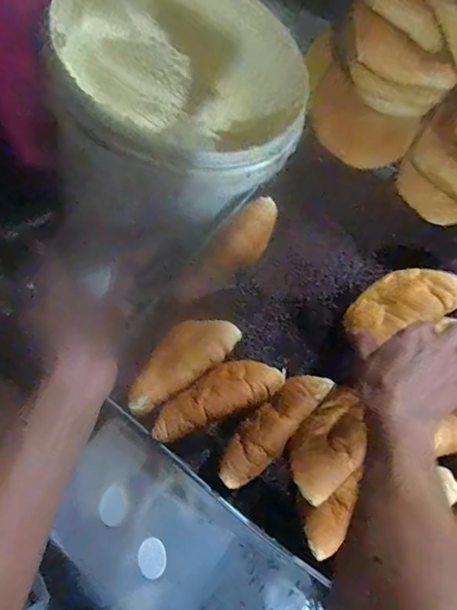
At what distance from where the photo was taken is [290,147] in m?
0.538

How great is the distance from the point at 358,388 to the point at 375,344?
0.051 metres

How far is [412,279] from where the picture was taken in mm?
504

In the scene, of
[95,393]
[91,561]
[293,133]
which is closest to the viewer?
[95,393]

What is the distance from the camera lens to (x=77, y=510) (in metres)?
0.438

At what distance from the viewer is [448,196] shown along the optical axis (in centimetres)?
56.3

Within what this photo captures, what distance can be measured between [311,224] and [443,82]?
0.669ft

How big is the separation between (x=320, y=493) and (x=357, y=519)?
0.134m

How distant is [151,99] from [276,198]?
7.55 inches

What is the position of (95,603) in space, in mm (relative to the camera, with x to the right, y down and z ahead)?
(-140, 315, 397)

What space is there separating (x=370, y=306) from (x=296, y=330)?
0.086 metres

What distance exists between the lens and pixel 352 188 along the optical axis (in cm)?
58.0

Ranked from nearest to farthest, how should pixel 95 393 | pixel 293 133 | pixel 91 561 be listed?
pixel 95 393
pixel 91 561
pixel 293 133

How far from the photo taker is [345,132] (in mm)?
570

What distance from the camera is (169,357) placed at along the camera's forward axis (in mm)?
475

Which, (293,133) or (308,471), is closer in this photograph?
(308,471)

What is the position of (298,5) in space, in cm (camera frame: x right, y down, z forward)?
(10.6, -47.8, 78.6)

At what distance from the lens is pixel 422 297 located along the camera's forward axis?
484mm

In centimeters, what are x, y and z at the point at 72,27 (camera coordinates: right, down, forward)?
(-18.2, -31.2, 51.7)

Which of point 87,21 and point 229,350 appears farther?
point 87,21

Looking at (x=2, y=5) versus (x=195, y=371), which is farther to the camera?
(x=2, y=5)

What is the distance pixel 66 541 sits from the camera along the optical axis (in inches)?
16.54

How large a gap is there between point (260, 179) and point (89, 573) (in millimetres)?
486
